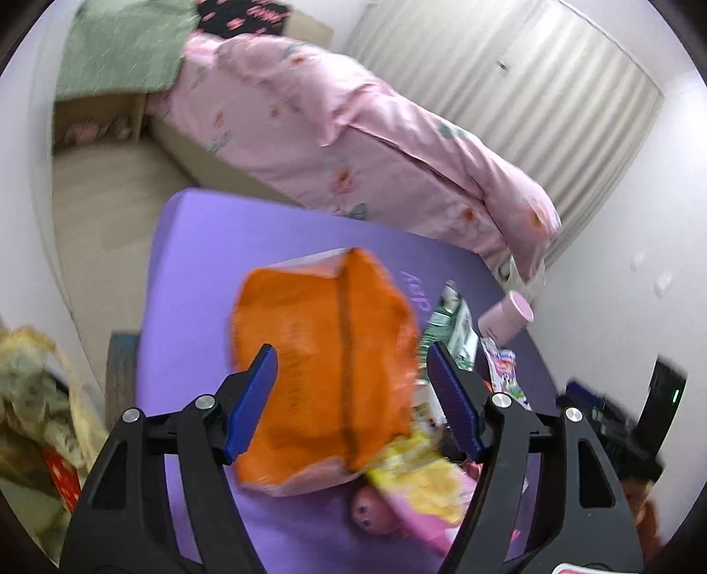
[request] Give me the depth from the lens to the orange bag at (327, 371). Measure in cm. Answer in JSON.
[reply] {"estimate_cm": 13.5}
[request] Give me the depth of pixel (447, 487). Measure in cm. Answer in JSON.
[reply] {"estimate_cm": 11.8}
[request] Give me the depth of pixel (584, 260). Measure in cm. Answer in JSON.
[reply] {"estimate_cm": 140.5}
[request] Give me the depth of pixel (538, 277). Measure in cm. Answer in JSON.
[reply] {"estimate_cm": 160.3}
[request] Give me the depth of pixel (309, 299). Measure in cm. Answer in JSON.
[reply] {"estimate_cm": 16.4}
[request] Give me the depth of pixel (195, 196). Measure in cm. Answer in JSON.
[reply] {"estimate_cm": 26.3}
